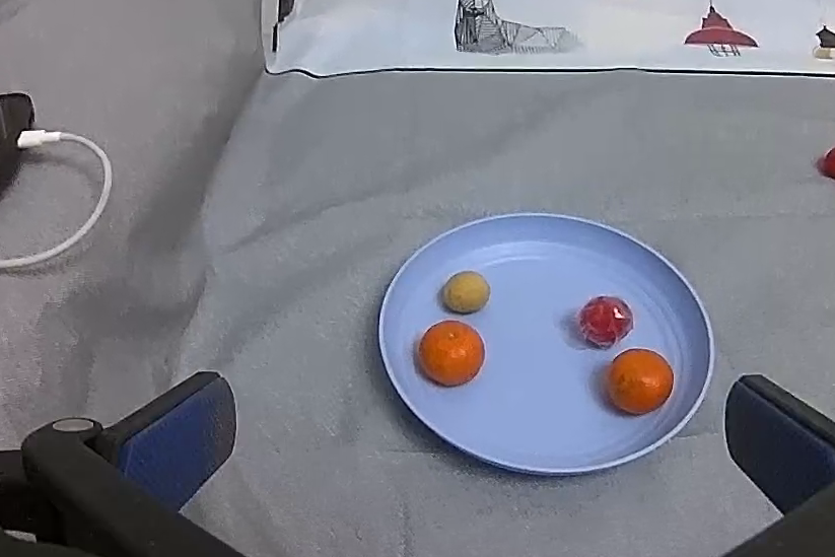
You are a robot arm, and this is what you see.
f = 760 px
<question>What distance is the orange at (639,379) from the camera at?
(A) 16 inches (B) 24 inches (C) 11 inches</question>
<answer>(A) 16 inches</answer>
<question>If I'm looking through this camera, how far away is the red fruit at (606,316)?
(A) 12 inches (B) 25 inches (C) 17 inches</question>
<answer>(C) 17 inches</answer>
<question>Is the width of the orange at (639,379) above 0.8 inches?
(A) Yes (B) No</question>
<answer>(A) Yes</answer>
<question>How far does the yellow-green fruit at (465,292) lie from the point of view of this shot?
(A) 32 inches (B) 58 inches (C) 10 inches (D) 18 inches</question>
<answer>(D) 18 inches</answer>
